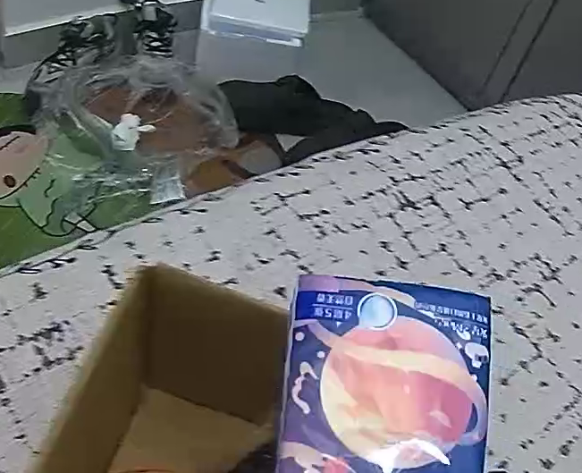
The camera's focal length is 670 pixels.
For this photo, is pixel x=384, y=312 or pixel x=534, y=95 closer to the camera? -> Pixel x=384, y=312.
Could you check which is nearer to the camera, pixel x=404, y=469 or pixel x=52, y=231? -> Pixel x=404, y=469.
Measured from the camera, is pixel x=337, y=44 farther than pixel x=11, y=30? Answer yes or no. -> Yes.
